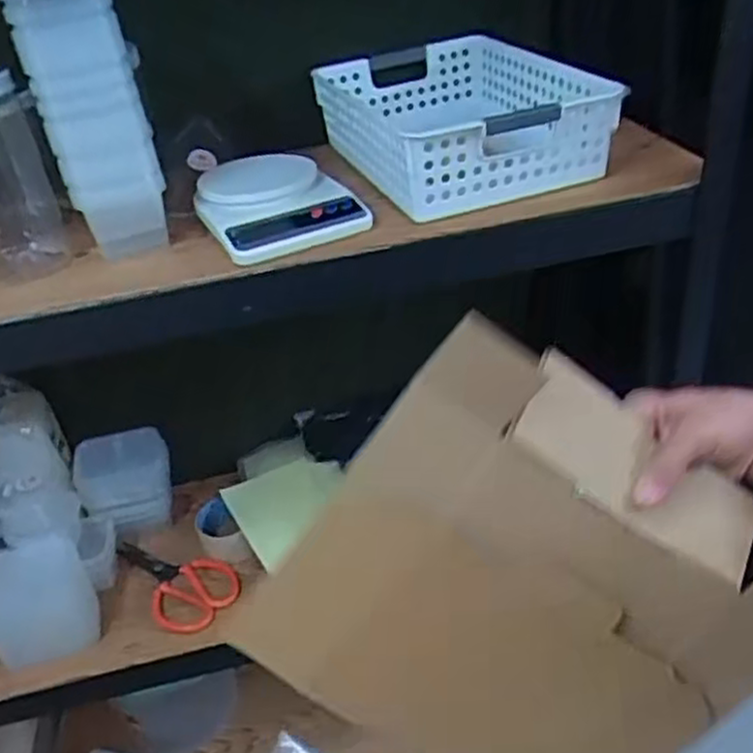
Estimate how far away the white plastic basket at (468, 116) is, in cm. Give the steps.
Edges: (336, 151), (627, 88)
Real size across the line of sight ≈ 30.6 cm
Apparent size = √((627 − 336)² + (151 − 88)²) = 298 px
Focal length ≈ 750 px
Distance = focal length × real size ÷ apparent size = 750 × 30.6 ÷ 298 = 77.0 cm
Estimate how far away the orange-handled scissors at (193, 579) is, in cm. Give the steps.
Edges: (118, 554), (241, 578)
Real size across the line of sight ≈ 15.7 cm
Apparent size = √((241 − 118)² + (578 − 554)²) = 125 px
Distance = focal length × real size ÷ apparent size = 750 × 15.7 ÷ 125 = 94.2 cm
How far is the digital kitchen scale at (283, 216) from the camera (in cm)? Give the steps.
Edges: (205, 227), (345, 186)
Real size across the line of sight ≈ 13.6 cm
Apparent size = √((345 − 205)² + (227 − 186)²) = 146 px
Distance = focal length × real size ÷ apparent size = 750 × 13.6 ÷ 146 = 69.9 cm
